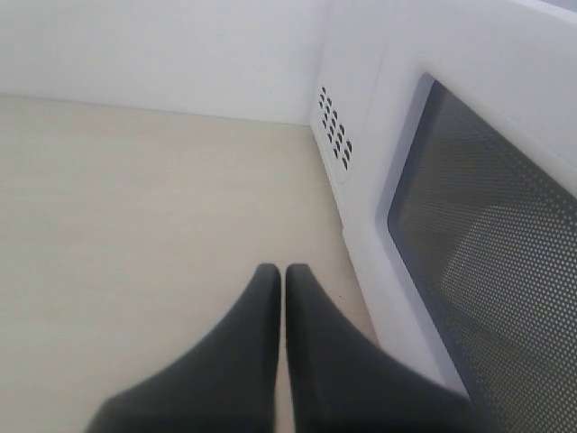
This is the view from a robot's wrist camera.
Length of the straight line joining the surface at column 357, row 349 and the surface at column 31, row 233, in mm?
410 mm
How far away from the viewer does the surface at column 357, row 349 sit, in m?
0.07 m
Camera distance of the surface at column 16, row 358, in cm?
30 cm
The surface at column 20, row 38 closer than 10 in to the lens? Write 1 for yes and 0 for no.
0
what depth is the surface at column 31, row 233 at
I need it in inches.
16 in
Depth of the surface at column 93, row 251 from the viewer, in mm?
395 mm
